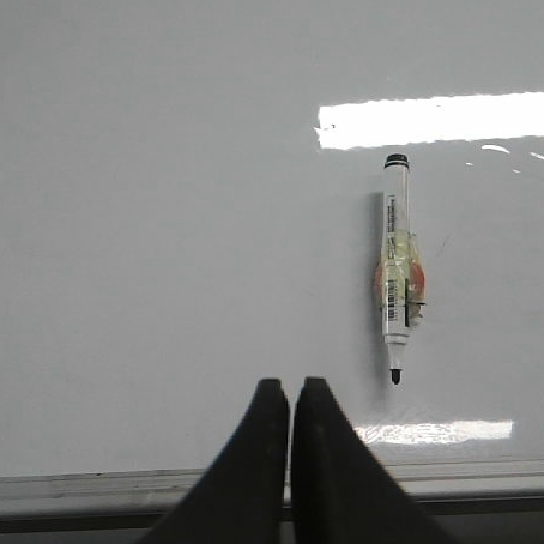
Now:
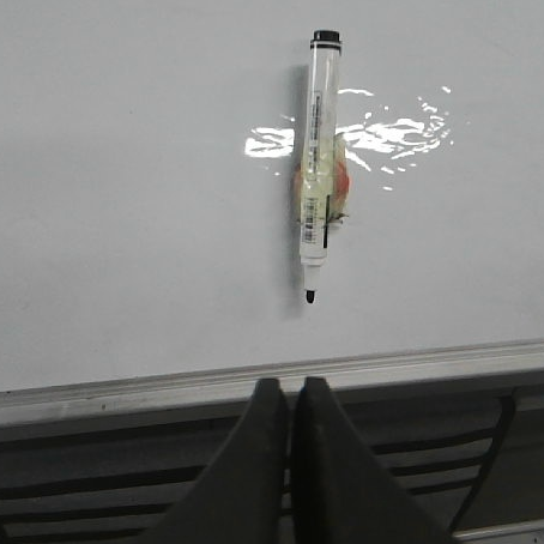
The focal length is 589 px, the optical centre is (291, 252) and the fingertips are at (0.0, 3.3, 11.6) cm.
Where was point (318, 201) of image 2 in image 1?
[397, 282]
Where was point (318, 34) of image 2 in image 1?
[389, 157]
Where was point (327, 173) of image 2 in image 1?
[404, 259]
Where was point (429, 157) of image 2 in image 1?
[495, 266]
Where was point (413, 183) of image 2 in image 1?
[484, 287]
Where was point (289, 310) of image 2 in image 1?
[375, 403]
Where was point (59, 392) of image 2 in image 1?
[146, 477]
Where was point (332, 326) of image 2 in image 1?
[419, 421]
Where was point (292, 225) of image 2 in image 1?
[375, 319]
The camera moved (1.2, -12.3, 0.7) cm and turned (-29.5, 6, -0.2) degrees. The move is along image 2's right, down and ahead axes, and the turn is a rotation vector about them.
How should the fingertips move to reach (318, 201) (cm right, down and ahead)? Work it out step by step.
In image 1: (397, 282)
Lens distortion: small
With the camera's turn undone = (397, 282) rotated by (29.5, -6, 0.2) degrees = (342, -41)
Parallax in y = -41 - 201 = -242 px
Pixels from centre = -41 - 252 = -293 px
Depth = (focal length * move down - pixels from centre * move ahead) / parallax = (589 * (-12.3) - (-293) * 0.7) / (-242) = (-7244.7 - (-205.1)) / (-242) = -7039.6 / (-242) = 29.1 cm
Right of the camera = (x - centre x) * depth / focal length = (318 - 291) * 29.1 / 589 = 1.3 cm
Down from the camera = (y - centre y) * depth / focal length = (201 - 252) * 29.1 / 589 = -2.5 cm
From the fingertips = (right, down, depth) - fingertips = (1.3, -2.5, 29.1) - (0.0, 3.3, 11.6) = (1.3, -5.8, 17.5) cm
If I closed now, would that point be between the fingertips? no
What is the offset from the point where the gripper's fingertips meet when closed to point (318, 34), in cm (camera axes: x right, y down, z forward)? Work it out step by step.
In image 1: (389, 157)
Lens distortion: small
With the camera's turn undone = (389, 157) rotated by (29.5, -6, 0.2) degrees = (343, -215)
Parallax in y = -215 - 34 = -249 px
Pixels from centre = -215 - 252 = -467 px
Depth = (focal length * move down - pixels from centre * move ahead) / parallax = (589 * (-12.3) - (-467) * 0.7) / (-249) = (-7244.7 - (-326.9)) / (-249) = -6917.8 / (-249) = 27.8 cm
Right of the camera = (x - centre x) * depth / focal length = (318 - 291) * 27.8 / 589 = 1.3 cm
Down from the camera = (y - centre y) * depth / focal length = (34 - 252) * 27.8 / 589 = -10.3 cm
From the fingertips = (right, down, depth) - fingertips = (1.3, -10.3, 27.8) - (0.0, 3.3, 11.6) = (1.3, -13.6, 16.2) cm
If I closed now, would that point be between the fingertips? no
